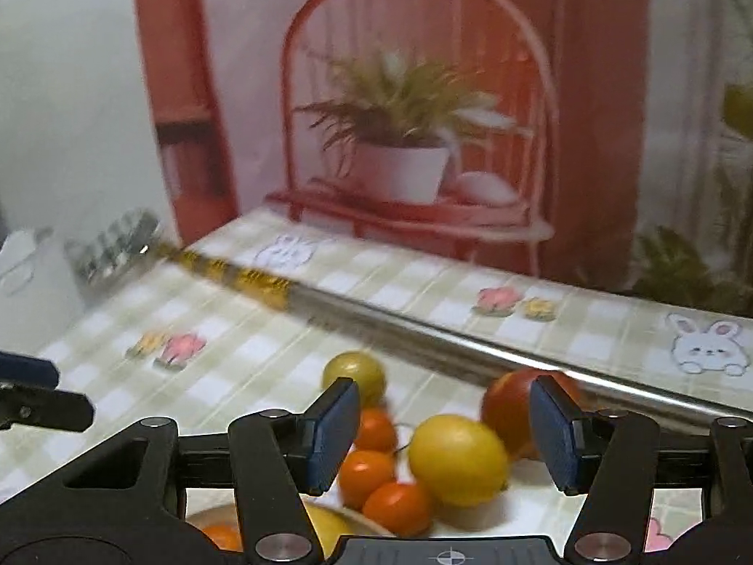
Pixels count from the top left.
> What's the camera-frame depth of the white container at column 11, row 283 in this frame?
about 0.962 m
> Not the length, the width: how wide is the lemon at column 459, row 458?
about 0.055 m
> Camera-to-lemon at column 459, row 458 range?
about 0.304 m
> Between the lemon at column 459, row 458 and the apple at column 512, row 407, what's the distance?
about 0.051 m
